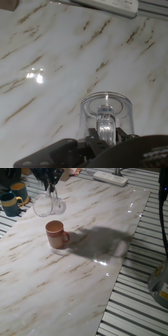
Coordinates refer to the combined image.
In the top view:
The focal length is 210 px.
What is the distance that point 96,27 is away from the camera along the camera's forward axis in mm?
654

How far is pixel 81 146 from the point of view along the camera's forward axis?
132mm

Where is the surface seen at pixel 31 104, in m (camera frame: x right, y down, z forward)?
(-0.121, 0.047, 0.480)

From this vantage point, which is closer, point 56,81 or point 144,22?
point 56,81

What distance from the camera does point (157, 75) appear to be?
0.603 metres

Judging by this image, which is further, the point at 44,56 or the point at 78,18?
the point at 78,18

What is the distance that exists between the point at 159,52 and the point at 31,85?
0.395 m

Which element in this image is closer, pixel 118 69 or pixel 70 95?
pixel 70 95

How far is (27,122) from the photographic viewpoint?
45.6 cm

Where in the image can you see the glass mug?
[107,112]

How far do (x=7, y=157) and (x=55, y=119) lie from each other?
0.414 feet

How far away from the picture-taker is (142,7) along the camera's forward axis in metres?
0.749

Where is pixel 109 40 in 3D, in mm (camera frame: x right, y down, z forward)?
(75, -128, 636)

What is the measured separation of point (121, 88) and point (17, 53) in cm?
28.6

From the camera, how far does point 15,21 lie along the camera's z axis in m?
0.600

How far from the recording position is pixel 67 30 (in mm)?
623

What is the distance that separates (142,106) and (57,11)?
381 millimetres

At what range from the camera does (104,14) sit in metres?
0.691
